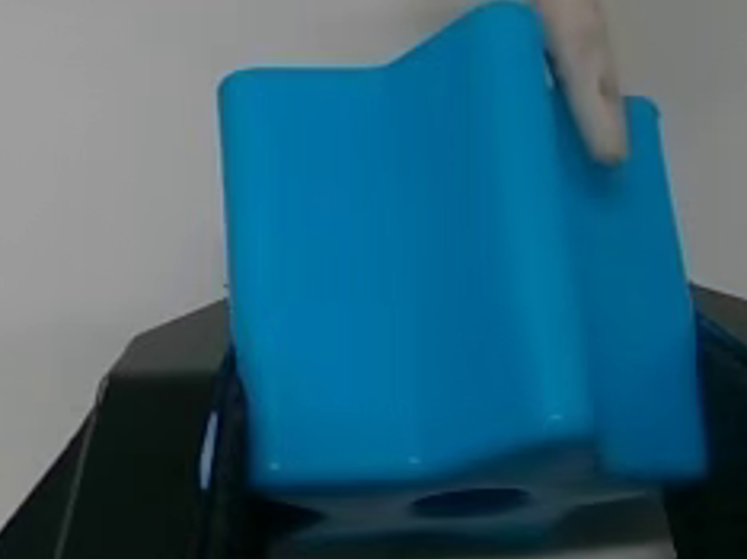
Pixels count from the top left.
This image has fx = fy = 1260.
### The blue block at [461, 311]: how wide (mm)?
30 millimetres, roughly.

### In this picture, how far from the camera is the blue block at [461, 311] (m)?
Close to 0.076 metres.

